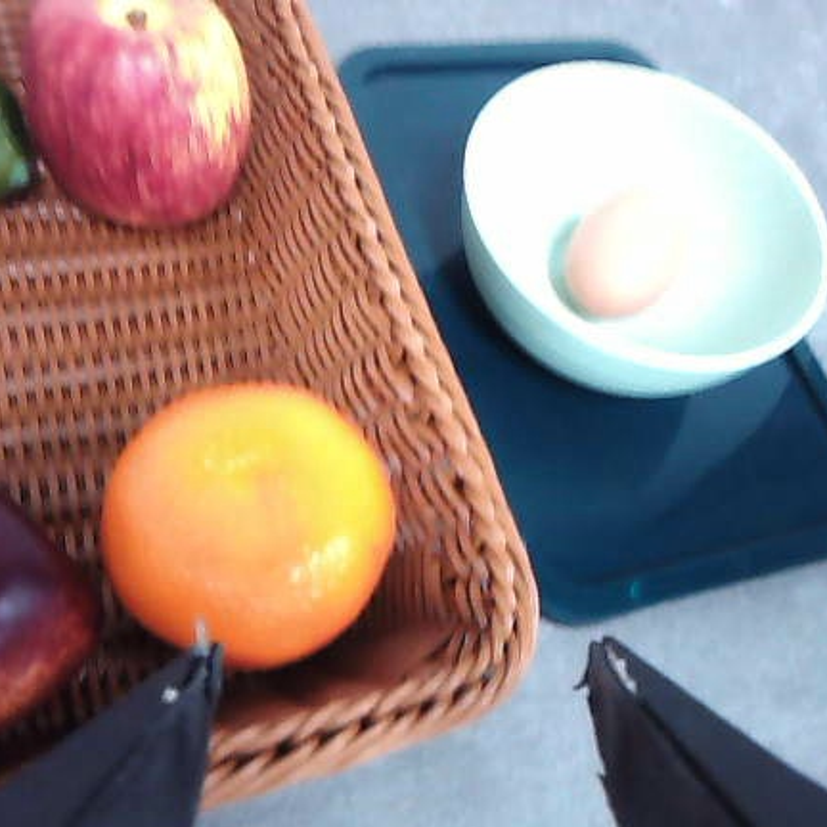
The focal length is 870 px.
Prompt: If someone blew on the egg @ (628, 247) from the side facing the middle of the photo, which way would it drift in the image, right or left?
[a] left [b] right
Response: b

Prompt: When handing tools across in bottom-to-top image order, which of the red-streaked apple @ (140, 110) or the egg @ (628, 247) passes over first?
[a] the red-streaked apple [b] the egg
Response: b

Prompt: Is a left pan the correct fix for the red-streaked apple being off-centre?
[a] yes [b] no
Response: a

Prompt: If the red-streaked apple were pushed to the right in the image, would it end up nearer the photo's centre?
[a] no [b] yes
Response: b

